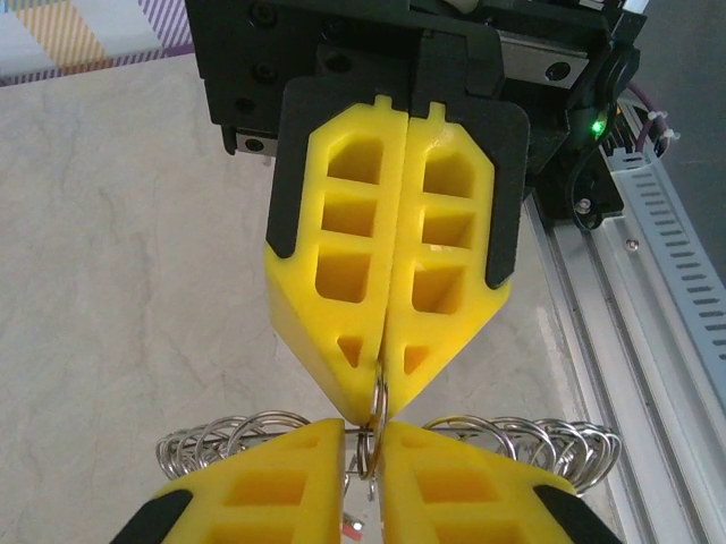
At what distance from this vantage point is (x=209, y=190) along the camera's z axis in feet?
1.60

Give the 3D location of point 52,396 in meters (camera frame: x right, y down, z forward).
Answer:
(-0.269, 0.109, 0.391)

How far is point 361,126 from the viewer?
8.8cm

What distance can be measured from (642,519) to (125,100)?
0.70 metres

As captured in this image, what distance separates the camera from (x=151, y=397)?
1.233ft

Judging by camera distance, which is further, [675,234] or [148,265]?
[148,265]

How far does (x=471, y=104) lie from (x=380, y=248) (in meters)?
0.04

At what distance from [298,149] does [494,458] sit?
0.07 metres

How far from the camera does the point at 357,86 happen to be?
0.09m

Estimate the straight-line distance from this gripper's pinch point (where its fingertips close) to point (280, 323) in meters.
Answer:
0.03

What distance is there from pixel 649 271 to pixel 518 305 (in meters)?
0.11

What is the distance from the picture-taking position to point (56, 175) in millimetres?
540

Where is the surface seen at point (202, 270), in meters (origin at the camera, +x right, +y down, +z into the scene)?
(-0.150, -0.003, 0.434)

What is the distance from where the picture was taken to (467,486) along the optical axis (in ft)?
0.23

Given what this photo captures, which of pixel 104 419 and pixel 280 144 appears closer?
pixel 280 144

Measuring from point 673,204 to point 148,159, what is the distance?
1.812ft

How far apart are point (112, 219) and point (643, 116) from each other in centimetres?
56.7

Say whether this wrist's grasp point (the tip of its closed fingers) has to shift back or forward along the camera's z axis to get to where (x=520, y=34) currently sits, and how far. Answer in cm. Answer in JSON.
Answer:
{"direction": "forward", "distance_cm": 1.8}

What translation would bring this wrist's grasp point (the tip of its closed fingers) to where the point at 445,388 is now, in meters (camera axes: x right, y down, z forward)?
(0.067, 0.053, 0.250)

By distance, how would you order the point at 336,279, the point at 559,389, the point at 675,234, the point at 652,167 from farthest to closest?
the point at 652,167 → the point at 675,234 → the point at 559,389 → the point at 336,279

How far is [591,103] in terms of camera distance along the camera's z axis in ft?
1.16

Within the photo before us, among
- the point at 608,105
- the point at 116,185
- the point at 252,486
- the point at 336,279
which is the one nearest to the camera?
the point at 252,486

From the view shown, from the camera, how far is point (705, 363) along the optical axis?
322 millimetres

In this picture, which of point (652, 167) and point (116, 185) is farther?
point (116, 185)

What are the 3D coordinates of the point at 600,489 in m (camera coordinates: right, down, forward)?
(0.163, 0.144, 0.294)

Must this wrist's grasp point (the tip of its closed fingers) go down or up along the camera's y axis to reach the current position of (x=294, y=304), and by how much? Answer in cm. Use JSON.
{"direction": "up", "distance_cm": 2.9}

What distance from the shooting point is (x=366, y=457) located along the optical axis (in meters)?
0.09
